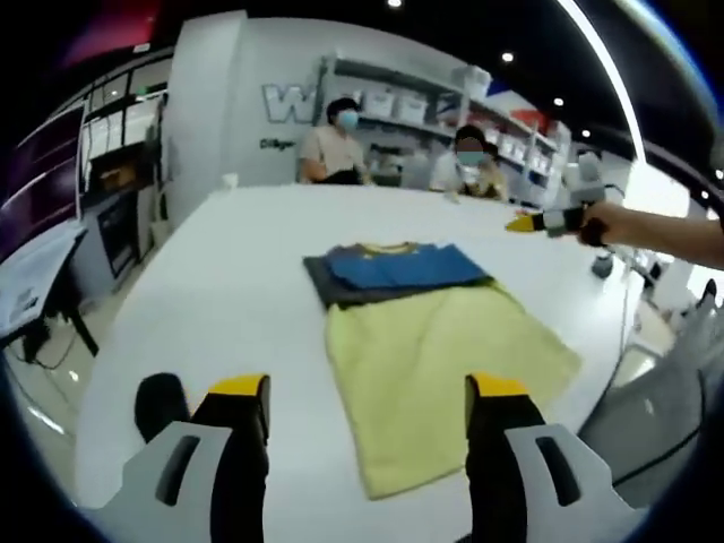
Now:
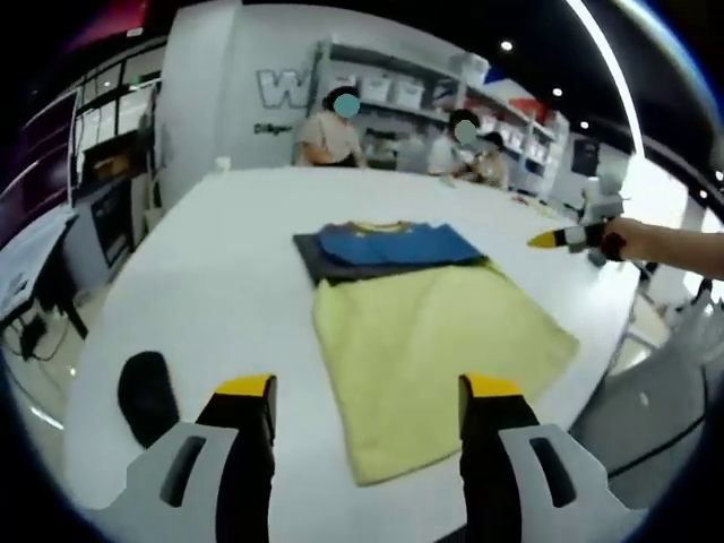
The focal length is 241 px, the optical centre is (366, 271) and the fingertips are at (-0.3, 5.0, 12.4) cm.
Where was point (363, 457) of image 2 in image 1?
[374, 473]
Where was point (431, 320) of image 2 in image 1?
[439, 342]
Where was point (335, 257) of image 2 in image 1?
[345, 281]
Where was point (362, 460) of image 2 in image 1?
[373, 476]
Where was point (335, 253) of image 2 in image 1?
[345, 277]
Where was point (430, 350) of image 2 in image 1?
[438, 370]
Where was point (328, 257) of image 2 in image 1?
[338, 281]
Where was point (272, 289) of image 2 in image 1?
[283, 312]
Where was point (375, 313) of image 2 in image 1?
[384, 337]
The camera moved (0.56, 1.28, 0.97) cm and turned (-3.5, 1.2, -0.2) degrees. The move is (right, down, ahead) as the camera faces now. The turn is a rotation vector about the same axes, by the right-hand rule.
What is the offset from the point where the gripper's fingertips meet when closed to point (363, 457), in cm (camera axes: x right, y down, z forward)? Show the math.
In image 1: (374, 473)
Lens distortion: too large to triangulate
Depth ≈ 14.8 cm
Right of the camera ≈ -0.3 cm
Down from the camera ≈ 14.6 cm
From the fingertips = (right, down, depth) - fingertips = (-0.3, 14.6, 14.8) - (-0.3, 5.0, 12.4) = (0.0, 9.6, 2.4) cm
Between the fingers? no
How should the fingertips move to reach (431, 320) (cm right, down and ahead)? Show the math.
In image 1: (439, 342)
Lens distortion: small
With the camera's turn undone = (439, 342) rotated by (3.5, -1.2, 0.2) degrees = (432, 326)
Parallax in y = 326 - 320 = 6 px, too small to triangulate
Depth ≈ 29.1 cm
Right of the camera ≈ 8.1 cm
Down from the camera ≈ 6.2 cm
From the fingertips = (right, down, depth) - fingertips = (8.1, 6.2, 29.1) - (-0.3, 5.0, 12.4) = (8.4, 1.2, 16.7) cm
Between the fingers? no
